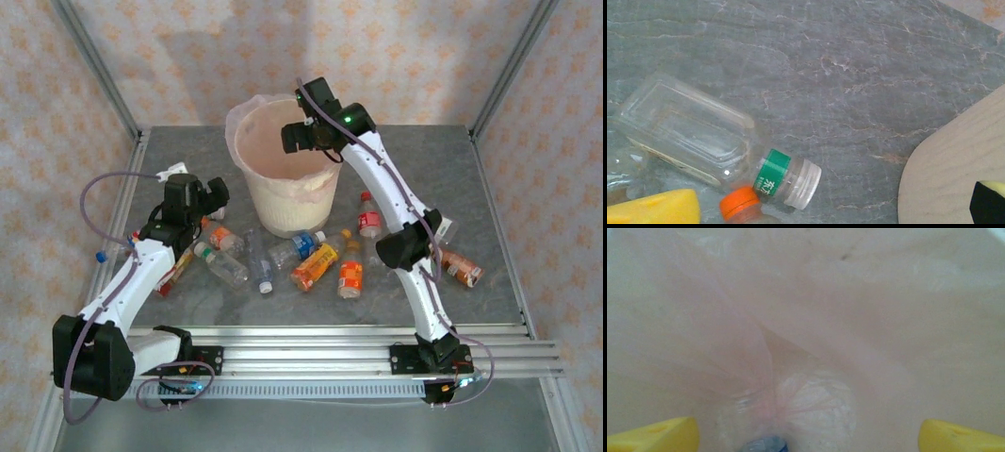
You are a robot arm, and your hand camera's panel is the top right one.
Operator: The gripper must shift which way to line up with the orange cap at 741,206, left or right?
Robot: Left
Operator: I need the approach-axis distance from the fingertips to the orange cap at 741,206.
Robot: 0.088 m
